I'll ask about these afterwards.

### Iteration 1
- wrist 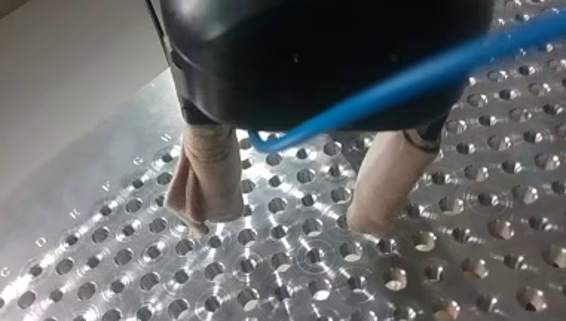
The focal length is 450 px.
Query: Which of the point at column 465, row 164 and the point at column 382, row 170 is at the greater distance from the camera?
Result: point at column 465, row 164
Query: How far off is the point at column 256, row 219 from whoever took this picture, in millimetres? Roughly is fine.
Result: 198
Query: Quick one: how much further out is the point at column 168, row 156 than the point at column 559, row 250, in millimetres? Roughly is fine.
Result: 72

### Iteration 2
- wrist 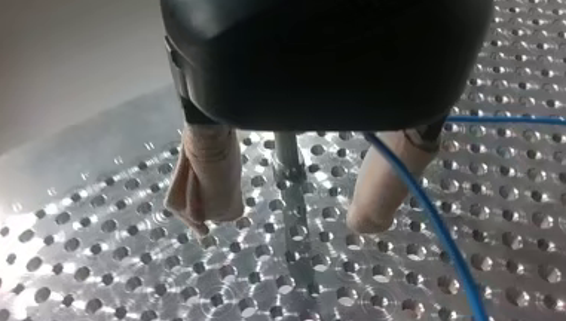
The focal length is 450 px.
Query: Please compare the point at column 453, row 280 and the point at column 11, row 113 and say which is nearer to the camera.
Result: point at column 453, row 280
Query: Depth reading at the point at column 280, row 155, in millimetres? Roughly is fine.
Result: 244
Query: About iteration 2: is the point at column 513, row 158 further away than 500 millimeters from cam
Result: no
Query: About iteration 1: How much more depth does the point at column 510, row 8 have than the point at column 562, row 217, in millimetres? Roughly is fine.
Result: 88
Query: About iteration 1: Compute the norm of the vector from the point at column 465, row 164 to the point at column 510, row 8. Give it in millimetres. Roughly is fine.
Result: 118
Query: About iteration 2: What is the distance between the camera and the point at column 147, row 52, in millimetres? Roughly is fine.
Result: 1511
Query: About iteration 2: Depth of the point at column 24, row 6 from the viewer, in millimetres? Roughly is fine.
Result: 1790
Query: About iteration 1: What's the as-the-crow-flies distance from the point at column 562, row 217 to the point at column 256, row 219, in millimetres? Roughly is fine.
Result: 120
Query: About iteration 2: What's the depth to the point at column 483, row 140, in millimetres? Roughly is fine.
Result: 253
